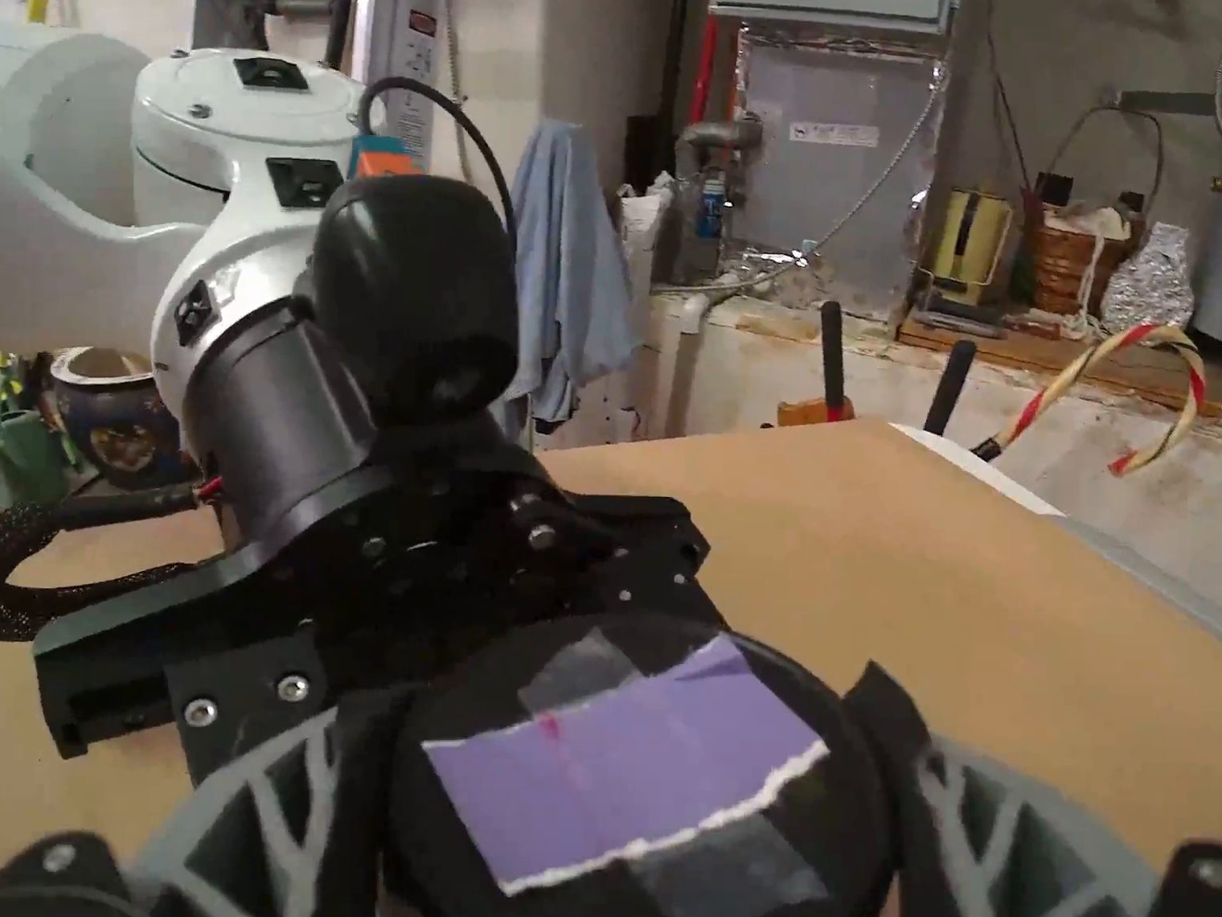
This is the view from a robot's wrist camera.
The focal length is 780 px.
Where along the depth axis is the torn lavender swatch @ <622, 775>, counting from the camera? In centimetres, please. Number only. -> 9.8
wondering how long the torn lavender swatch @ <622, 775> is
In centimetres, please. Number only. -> 4.7
